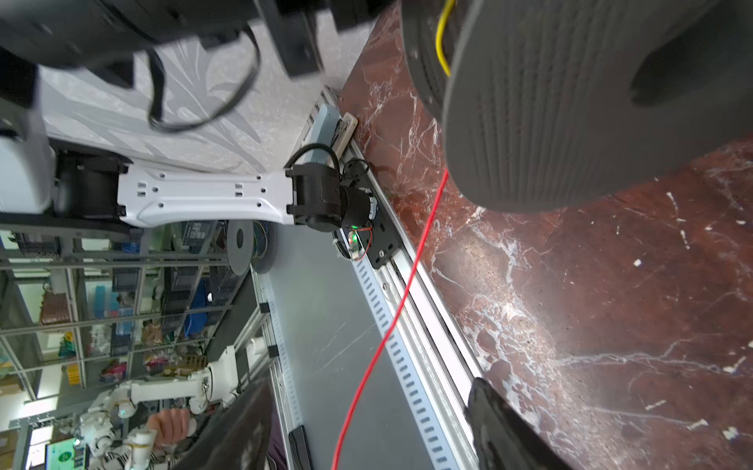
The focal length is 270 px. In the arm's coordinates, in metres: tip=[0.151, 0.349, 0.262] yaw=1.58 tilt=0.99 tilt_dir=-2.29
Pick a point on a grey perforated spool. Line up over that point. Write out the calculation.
Grey perforated spool: at (545, 145)
Where the gripper would land: (556, 312)
Offset right in the picture ~ 0.047 m (measured in the arm's xy plane; from this camera angle, the point appears left of the landing spot)
Offset up in the picture ~ 0.086 m
Picture right, in the arm's axes = (cos(yaw), sin(yaw)) = (cos(1.58), sin(1.58)) = (-0.009, 1.000)
Picture up, in the arm's axes = (-sin(yaw), cos(yaw)) = (-1.000, -0.009)
Move = offset right * picture right + offset up * picture up = 0.047 * (-0.009, 1.000) + 0.086 * (-1.000, -0.009) = (-0.086, 0.046) m
Target = tip + move = (0.151, 0.349) + (-0.086, 0.046) = (0.065, 0.395) m
Length of the move = sqrt((-0.086)**2 + 0.046**2) = 0.098 m
Lined up already (within 0.02 m)? 0.098 >= 0.02, so no
